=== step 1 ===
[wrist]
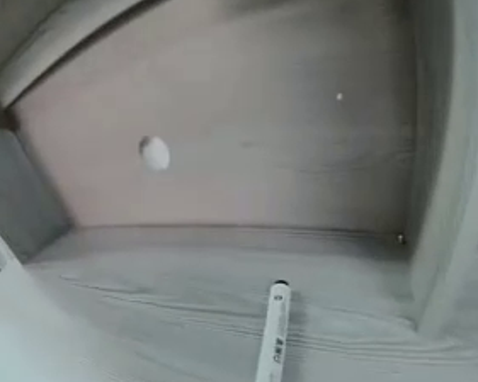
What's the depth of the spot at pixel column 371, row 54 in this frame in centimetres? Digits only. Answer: 18.6
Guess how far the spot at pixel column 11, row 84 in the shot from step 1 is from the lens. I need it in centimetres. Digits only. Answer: 32.9
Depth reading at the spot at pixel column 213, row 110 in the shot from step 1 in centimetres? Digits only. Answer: 25.5
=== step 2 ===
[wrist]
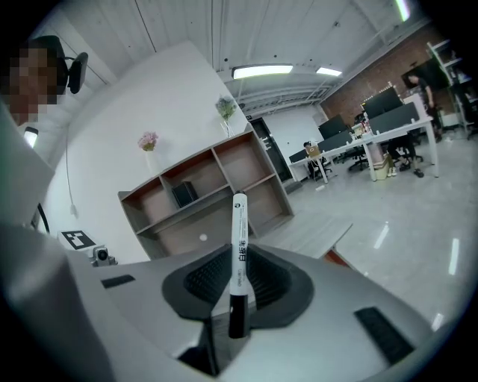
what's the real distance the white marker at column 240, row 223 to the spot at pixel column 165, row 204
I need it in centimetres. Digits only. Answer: 67.3
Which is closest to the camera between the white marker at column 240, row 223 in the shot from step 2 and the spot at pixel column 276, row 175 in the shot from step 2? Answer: white marker at column 240, row 223 in the shot from step 2
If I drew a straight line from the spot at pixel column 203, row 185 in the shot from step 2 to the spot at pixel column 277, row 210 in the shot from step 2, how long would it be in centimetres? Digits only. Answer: 48.9
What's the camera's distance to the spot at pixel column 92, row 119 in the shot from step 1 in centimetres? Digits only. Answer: 30.8
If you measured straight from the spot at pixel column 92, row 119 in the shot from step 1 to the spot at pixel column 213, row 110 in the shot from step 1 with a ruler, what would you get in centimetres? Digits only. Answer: 16.8
